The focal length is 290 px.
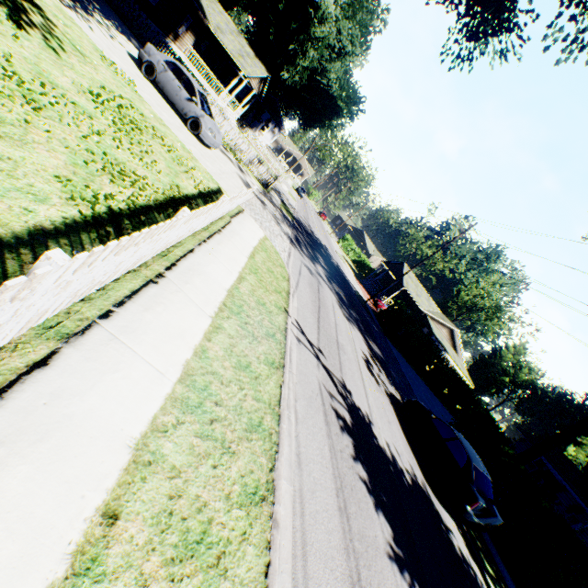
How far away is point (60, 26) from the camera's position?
28.9 ft

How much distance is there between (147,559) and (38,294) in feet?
7.39

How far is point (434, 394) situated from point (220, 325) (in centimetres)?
2959

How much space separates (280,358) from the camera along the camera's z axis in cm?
655

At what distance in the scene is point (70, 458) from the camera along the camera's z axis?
238 centimetres

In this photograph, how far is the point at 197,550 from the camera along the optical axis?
271cm

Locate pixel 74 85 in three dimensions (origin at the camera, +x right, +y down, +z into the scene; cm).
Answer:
(-525, -499, 705)

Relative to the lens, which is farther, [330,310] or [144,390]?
[330,310]

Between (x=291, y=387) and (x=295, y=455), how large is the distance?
1574 millimetres

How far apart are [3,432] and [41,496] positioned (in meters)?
0.55

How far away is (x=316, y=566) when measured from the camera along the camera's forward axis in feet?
12.7

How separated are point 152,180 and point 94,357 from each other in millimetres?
5608

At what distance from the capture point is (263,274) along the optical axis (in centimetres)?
927

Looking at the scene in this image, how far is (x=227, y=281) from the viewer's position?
684 centimetres

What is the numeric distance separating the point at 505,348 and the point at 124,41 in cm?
8280

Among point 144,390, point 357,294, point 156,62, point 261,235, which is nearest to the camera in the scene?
point 144,390

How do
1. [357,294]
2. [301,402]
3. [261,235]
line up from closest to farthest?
[301,402], [261,235], [357,294]

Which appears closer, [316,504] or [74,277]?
[74,277]

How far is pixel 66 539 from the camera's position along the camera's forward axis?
2080 millimetres

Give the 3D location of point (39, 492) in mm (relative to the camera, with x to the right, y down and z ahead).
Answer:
(-1834, 1431, 2115)

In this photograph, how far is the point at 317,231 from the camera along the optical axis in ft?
125

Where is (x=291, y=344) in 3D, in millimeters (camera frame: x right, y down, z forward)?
(-62, 1349, 7918)

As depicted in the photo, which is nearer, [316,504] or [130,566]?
[130,566]
